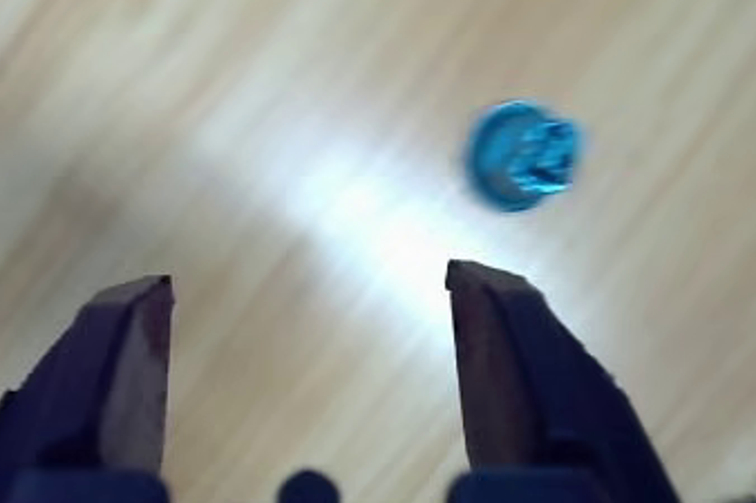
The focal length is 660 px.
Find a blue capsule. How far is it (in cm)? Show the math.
Location: (526, 157)
Edges: (466, 156), (580, 156)
Span in pixels = 580 - 466 = 114 px
Real span ≈ 3.5 cm
Distance = focal length * real span / span in pixels = 660 * 3.5 / 114 = 20.3 cm
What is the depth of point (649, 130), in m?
0.22
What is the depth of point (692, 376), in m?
0.24
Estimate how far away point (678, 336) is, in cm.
23.9
